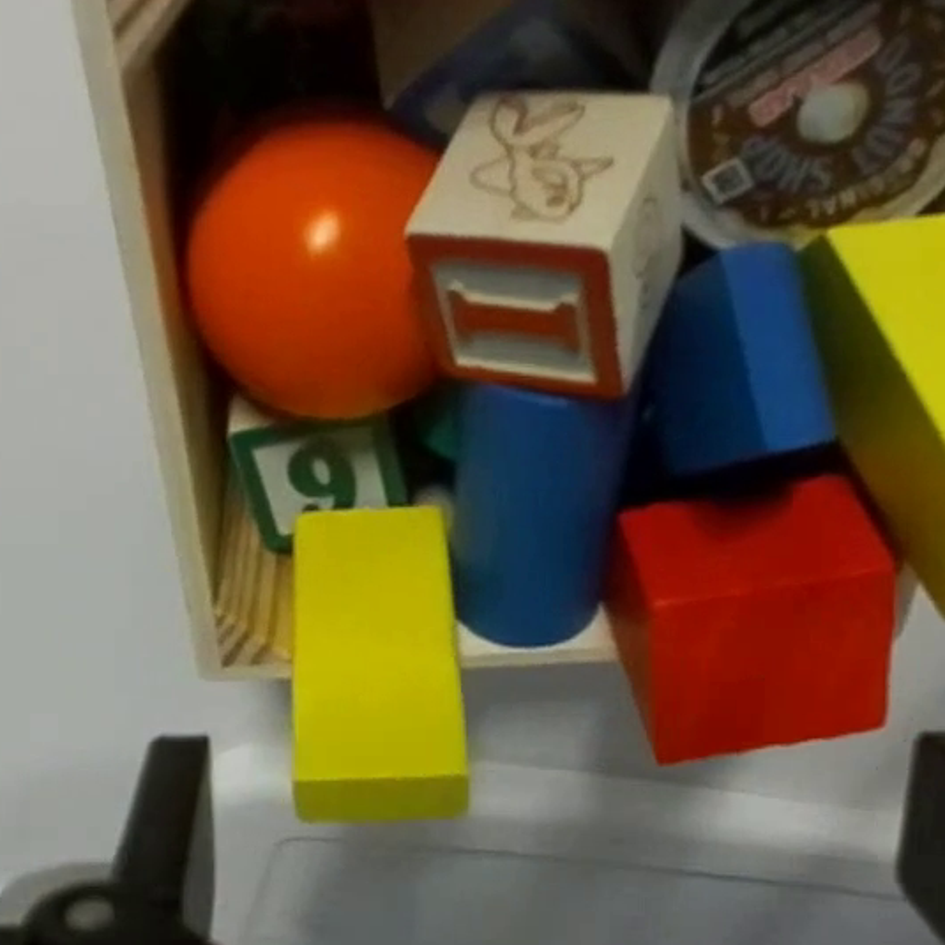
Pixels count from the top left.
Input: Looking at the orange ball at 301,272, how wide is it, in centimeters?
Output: Approximately 3.5cm
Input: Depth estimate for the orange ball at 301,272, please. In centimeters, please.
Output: Approximately 19.1cm
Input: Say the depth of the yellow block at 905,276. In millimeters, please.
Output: Approximately 181mm
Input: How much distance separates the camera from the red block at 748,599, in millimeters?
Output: Approximately 200mm
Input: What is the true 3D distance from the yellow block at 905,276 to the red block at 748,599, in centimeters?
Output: Approximately 5.1cm
